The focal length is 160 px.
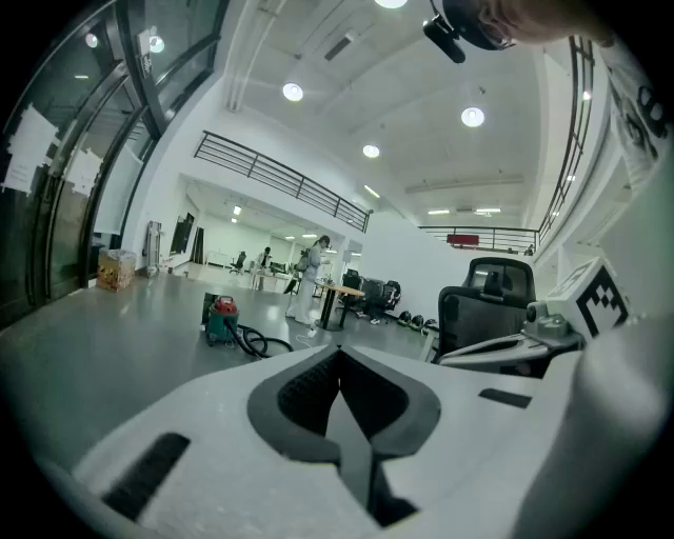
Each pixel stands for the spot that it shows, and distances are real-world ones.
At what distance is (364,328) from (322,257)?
174.0 centimetres

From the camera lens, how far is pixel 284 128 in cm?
391.2

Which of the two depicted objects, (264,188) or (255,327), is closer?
(255,327)

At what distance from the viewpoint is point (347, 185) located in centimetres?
591.0

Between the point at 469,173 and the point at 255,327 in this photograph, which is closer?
the point at 255,327

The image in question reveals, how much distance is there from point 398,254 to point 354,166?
3876mm

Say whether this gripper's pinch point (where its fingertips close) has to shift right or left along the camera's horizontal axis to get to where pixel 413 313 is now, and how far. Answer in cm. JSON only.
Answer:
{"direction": "right", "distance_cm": 216.3}

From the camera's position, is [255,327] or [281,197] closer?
[255,327]

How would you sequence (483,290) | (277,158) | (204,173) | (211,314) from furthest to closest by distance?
(277,158)
(204,173)
(211,314)
(483,290)

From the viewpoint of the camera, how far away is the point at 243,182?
11.462ft

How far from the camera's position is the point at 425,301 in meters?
4.011

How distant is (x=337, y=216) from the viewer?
19.305ft

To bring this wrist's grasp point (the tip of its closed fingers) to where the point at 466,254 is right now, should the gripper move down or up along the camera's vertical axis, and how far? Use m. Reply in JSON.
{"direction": "up", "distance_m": 0.405}

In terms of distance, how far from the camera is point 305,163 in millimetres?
4662

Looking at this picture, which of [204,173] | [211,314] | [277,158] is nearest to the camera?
[211,314]

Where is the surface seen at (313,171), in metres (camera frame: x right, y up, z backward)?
(-0.792, 3.271, -4.876)

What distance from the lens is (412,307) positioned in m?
4.219

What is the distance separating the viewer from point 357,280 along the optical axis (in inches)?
152.45

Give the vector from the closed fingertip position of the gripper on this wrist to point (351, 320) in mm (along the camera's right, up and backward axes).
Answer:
(332, -1199, -3501)

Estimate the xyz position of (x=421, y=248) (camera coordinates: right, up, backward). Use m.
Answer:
(2.578, 0.559, -4.468)

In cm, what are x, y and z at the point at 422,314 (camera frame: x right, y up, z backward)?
(236.7, -129.3, -396.7)

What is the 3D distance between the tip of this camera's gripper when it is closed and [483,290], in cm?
71.9

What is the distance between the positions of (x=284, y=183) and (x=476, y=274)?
5059 mm

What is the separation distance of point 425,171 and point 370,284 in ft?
18.572

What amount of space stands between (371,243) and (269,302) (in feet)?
13.617

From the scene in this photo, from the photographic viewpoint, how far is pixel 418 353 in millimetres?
2341

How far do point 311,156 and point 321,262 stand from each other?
169.46 inches
